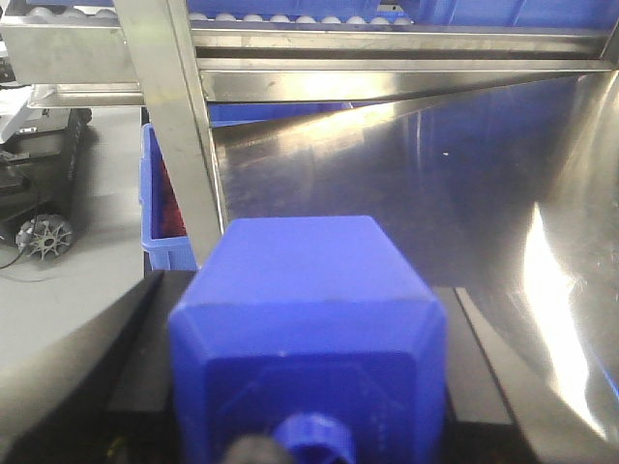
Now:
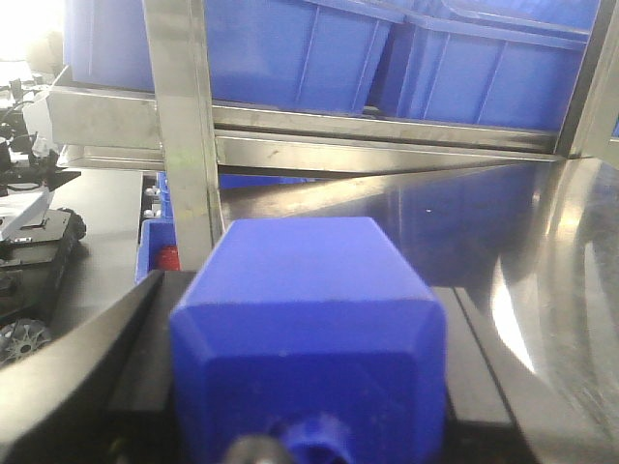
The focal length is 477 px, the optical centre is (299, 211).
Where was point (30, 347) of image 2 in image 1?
[53, 240]
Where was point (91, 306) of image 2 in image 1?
[107, 195]
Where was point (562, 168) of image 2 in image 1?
[607, 84]
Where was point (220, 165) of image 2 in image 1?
[209, 102]
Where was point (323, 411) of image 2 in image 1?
moved
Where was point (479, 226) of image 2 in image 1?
[501, 175]
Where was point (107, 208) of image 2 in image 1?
hidden
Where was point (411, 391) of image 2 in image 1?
on the gripper
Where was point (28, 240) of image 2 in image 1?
[33, 130]
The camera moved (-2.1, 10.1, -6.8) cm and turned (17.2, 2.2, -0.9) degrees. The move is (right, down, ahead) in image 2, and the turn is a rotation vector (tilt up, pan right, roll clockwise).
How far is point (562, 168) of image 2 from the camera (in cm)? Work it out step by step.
In image 1: (607, 84)
Lens distortion: small
Without the rotation = (607, 84) rotated by (-17.2, -2.2, 0.9) degrees = (573, 236)
Disparity in y = 236 − 168 = 68 px
Pixels from centre = 236 − 211 = 25 px
Depth = (focal length × move down − pixels from centre × move ahead) ÷ disparity = (477 × 10.1 − 25 × (-6.8)) ÷ 68 = (4817.7 − (-170)) ÷ 68 = 4987.7 ÷ 68 = 73.3 cm
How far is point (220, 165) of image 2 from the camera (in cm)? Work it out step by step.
In image 1: (209, 102)
Lens distortion: small
Without the rotation = (209, 102) rotated by (-17.2, -2.2, 0.9) degrees = (193, 245)
Disparity in y = 245 − 165 = 80 px
Pixels from centre = 245 − 211 = 34 px
Depth = (focal length × move down − pixels from centre × move ahead) ÷ disparity = (477 × 10.1 − 34 × (-6.8)) ÷ 80 = (4817.7 − (-231.2)) ÷ 80 = 5048.9 ÷ 80 = 63.1 cm
